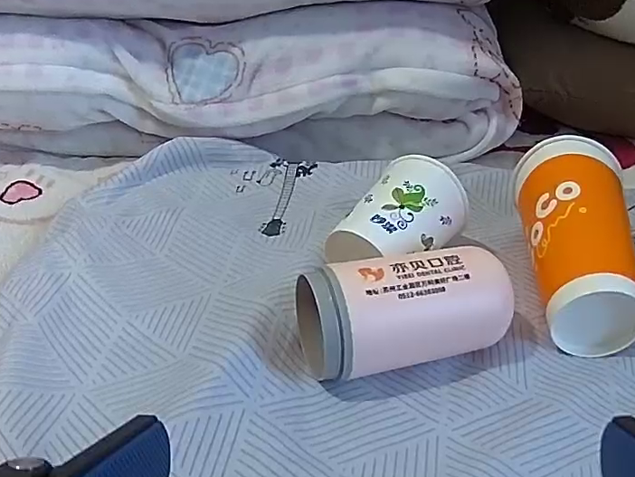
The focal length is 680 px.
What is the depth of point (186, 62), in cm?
54.9
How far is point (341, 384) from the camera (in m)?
0.367
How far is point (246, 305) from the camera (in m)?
0.397
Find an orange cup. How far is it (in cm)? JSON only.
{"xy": [568, 177], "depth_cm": 42.8}
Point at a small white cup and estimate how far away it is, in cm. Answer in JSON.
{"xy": [412, 210], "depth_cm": 41.6}
